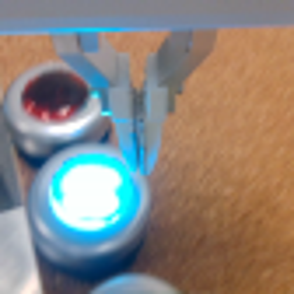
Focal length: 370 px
**Let's figure out how wide the blue light at (x=89, y=190) is. Tell me briefly.**
Width-wise, the blue light at (x=89, y=190) comes in at 4.3 cm.

**What depth does the camera see the blue light at (x=89, y=190) at? Tell me briefly.**
The blue light at (x=89, y=190) sits 19.6 cm from the camera.

